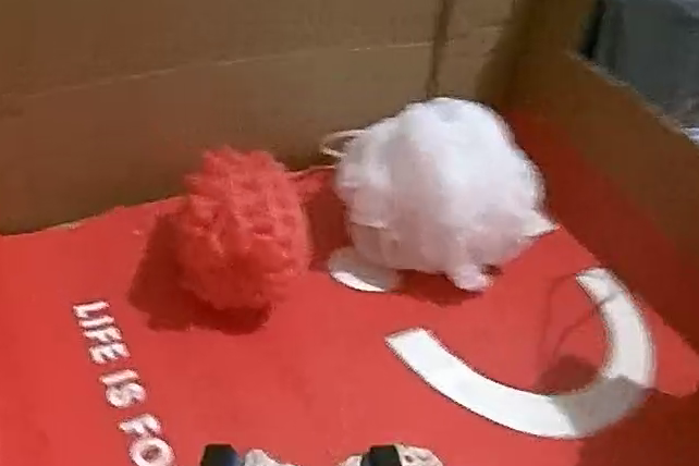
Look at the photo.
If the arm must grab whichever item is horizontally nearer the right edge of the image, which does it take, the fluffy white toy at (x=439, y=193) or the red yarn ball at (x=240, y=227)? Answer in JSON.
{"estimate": "the fluffy white toy"}
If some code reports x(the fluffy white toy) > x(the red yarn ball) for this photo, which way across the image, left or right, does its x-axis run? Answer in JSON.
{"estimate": "right"}
